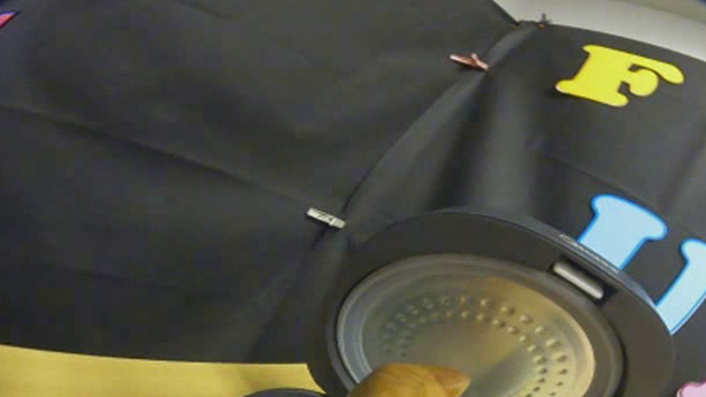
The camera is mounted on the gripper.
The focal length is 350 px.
Distance of the spot at pixel 394,157 from the lens? Tell me briefly. -> Maybe 813 millimetres.
How far back from the lens is the spot at pixel 529,158? Answer in a sentence. -> I'd estimate 729 millimetres.
How far is the spot at pixel 417,93 located from the spot at pixel 383,130? Tell me briefly. -> 148 millimetres or so.
Estimate the distance between the camera and the spot at pixel 462,115. Answer in a sentence. -> The depth is 795 millimetres.
